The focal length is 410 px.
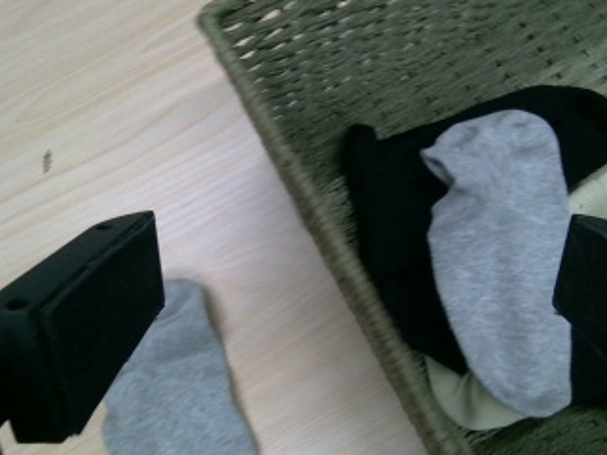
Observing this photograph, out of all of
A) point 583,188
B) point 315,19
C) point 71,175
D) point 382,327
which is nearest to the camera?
point 382,327

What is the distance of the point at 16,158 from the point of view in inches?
11.36

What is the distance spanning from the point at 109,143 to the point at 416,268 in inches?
8.51

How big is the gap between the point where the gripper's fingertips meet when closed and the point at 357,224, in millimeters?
121

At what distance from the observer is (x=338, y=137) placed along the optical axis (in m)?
0.257

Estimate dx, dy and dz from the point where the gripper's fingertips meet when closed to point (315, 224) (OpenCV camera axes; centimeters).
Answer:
(-1.3, -0.3, 2.6)

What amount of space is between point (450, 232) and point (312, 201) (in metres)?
0.093

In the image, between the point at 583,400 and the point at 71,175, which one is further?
the point at 71,175

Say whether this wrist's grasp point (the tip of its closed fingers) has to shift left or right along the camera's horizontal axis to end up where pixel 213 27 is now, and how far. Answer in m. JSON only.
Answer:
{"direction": "left", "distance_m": 0.050}

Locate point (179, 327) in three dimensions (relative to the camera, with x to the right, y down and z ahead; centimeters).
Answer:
(-7.3, 5.9, 24.8)

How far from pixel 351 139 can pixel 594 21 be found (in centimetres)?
18.5

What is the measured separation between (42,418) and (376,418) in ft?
0.658

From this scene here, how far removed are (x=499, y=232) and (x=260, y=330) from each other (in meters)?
0.144

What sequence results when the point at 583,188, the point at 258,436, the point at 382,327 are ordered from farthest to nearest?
the point at 258,436 > the point at 583,188 > the point at 382,327

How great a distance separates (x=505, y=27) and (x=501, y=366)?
0.216m

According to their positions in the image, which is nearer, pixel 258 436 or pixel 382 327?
pixel 382 327

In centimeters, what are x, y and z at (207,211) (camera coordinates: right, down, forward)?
(-6.0, -1.0, 26.5)

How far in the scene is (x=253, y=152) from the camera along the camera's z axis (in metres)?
0.270

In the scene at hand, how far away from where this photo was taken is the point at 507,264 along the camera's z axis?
0.194m

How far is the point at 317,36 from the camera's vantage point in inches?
7.64

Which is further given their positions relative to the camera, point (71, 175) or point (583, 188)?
point (71, 175)

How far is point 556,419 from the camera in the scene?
8.21 inches

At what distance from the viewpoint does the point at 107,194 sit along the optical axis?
10.85 inches

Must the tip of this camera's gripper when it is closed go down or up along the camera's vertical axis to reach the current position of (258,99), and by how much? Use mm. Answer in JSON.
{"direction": "up", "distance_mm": 47}

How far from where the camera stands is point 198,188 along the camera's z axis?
269mm

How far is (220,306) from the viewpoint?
0.827ft

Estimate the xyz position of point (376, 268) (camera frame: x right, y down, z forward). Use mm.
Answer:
(38, 21, 214)
